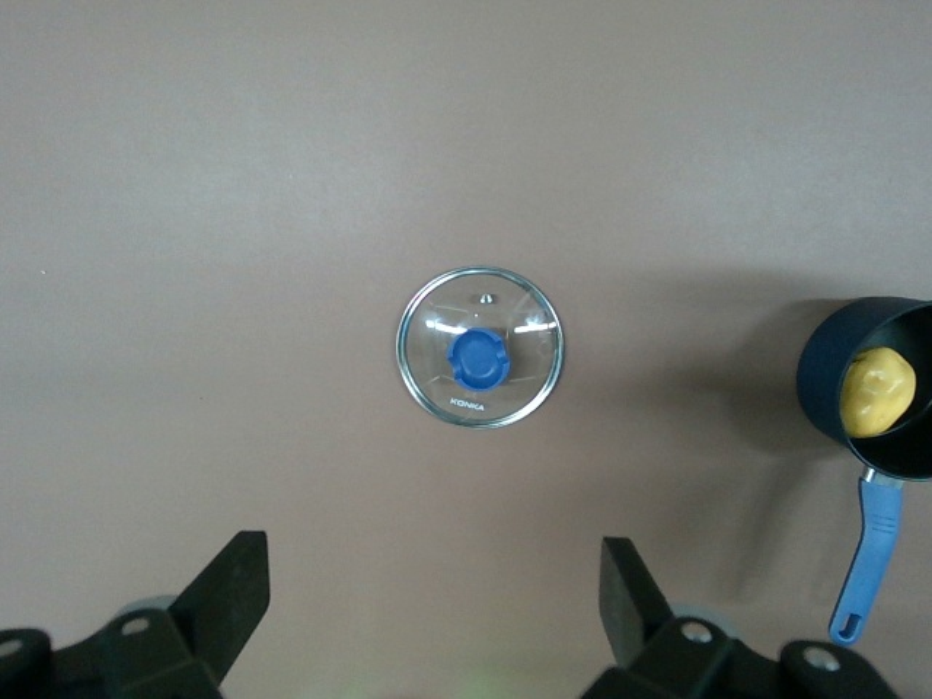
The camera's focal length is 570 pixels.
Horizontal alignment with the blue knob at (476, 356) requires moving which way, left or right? right
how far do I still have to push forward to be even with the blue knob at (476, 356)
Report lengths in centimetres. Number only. 37.9
